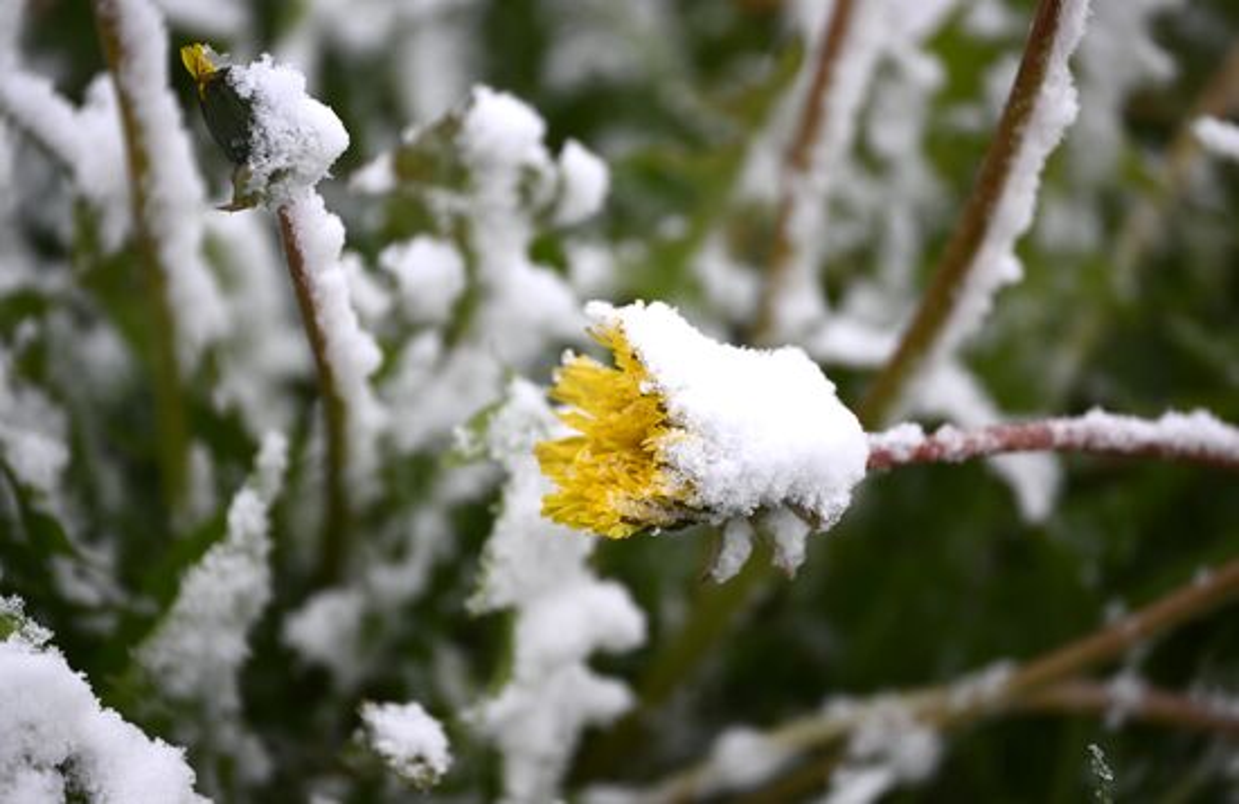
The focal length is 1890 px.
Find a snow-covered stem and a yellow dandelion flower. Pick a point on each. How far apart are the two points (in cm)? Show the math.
Snow-covered stem: at (330, 404), depth ≈ 26.6 cm
Yellow dandelion flower: at (611, 447), depth ≈ 21.9 cm
Gap in the image plane ≈ 4.0 cm
Depth gap = 26.6 - 21.9 = 4.7 cm
Straight-line distance = √(gap in the image plane² + depth gap²) = √(4.0² + 4.7²) = 6.2 cm
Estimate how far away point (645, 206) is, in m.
0.367
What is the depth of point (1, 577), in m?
0.261
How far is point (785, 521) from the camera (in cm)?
21.9
